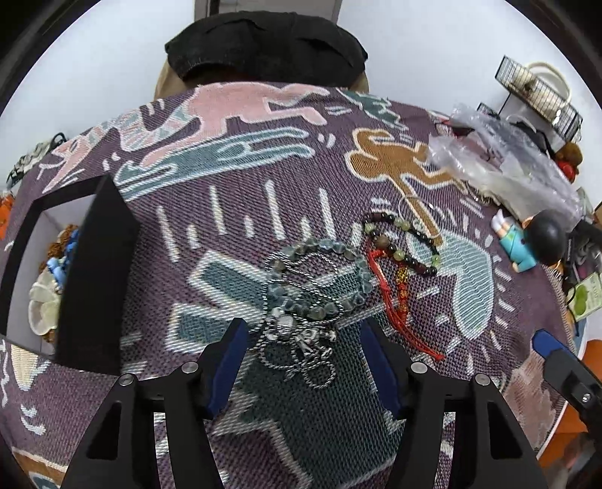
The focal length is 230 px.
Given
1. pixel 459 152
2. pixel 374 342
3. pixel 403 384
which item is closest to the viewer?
pixel 403 384

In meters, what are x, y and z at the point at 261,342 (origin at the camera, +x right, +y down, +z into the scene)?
(-0.024, 0.046, 0.126)

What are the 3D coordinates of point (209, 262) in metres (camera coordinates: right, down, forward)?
(-0.062, 0.001, 0.145)

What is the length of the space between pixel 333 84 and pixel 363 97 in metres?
0.144

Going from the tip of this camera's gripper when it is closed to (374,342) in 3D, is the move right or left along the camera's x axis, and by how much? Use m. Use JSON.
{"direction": "right", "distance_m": 0.032}

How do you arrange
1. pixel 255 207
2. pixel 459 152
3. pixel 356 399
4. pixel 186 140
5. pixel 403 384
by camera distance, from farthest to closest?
1. pixel 459 152
2. pixel 186 140
3. pixel 255 207
4. pixel 356 399
5. pixel 403 384

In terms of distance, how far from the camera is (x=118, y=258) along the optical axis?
0.381 feet

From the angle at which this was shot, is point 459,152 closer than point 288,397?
No

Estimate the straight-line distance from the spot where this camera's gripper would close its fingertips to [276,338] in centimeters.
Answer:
1.8

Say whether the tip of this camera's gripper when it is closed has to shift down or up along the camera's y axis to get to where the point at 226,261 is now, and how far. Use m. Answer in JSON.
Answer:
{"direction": "up", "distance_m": 0.035}

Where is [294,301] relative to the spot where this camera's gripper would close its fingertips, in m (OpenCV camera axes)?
(-0.005, -0.011, 0.005)

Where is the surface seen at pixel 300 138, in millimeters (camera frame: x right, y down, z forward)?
(-3, -136, 231)

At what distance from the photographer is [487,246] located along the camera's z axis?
198mm

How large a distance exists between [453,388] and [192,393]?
0.091 metres

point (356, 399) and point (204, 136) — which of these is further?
point (204, 136)

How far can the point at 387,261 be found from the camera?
0.542 feet

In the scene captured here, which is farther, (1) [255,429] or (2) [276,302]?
(2) [276,302]

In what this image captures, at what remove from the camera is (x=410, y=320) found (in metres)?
0.145

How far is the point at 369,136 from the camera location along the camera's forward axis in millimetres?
259

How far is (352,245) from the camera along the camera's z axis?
169 mm

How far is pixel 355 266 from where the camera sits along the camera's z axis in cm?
15.9

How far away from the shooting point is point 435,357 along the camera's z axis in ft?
0.430

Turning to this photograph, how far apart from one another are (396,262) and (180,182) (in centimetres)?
19.3

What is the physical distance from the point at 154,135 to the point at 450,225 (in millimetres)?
362

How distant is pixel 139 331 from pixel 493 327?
0.908 ft

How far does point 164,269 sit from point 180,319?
39 mm

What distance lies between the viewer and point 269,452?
3.70 inches
